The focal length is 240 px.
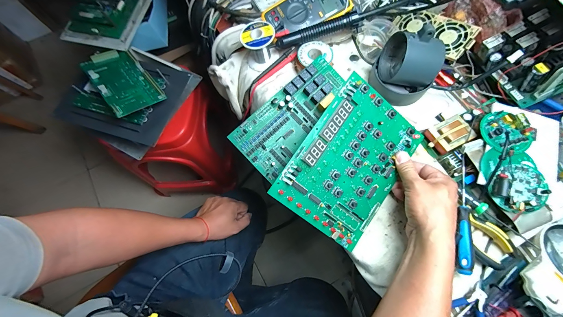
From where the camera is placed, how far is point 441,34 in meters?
0.434

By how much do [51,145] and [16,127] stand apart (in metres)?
0.147

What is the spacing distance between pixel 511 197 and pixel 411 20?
0.353 metres

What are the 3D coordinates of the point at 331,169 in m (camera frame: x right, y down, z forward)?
(0.073, 0.016, 0.346)

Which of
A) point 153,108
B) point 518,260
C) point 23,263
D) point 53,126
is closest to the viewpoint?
point 23,263

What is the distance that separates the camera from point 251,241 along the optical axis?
23.65 inches

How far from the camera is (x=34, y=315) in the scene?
0.238 metres

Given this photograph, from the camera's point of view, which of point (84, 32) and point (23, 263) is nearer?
point (23, 263)

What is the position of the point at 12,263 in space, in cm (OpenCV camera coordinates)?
(-26.5, 10.3, 23.5)

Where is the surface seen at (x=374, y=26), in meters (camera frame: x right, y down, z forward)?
(0.189, -0.268, 0.484)

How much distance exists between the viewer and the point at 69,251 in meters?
0.301

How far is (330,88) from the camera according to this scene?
417 millimetres

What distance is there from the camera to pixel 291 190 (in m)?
0.332

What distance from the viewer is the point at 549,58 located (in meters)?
0.366

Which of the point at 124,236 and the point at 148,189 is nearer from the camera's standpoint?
the point at 124,236

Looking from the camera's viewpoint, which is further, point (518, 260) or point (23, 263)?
point (518, 260)

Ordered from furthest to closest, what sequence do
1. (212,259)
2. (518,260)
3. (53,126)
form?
1. (53,126)
2. (212,259)
3. (518,260)

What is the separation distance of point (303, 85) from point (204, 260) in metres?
0.397

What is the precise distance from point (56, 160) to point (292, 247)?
1245mm

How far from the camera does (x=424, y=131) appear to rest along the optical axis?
1.357ft

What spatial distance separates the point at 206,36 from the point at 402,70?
1.465 feet

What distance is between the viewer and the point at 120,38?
2.128 feet

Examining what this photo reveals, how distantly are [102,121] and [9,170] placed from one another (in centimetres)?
101.7
